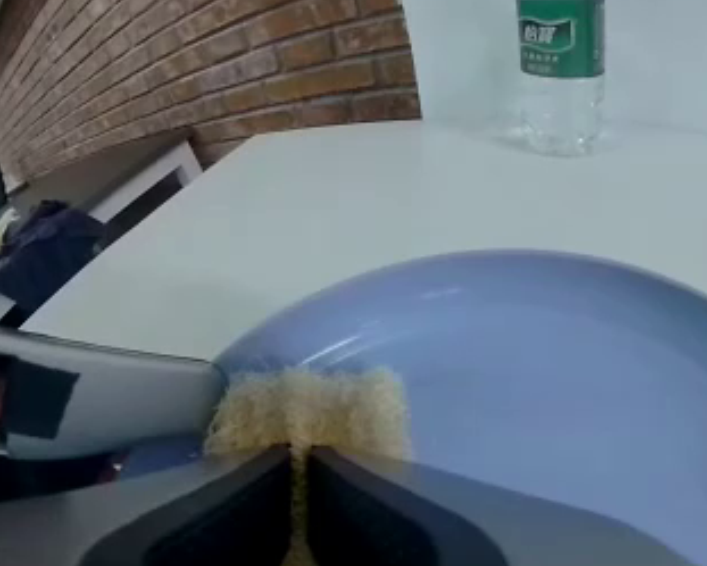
* **the sponge located at x=305, y=410 camera range:** 11.5cm.
* **dist the spot at x=571, y=353 to the sponge located at x=305, y=410:** 10.7cm.
* **the spot at x=585, y=203–the spot at x=180, y=62 distance:** 82.6cm.
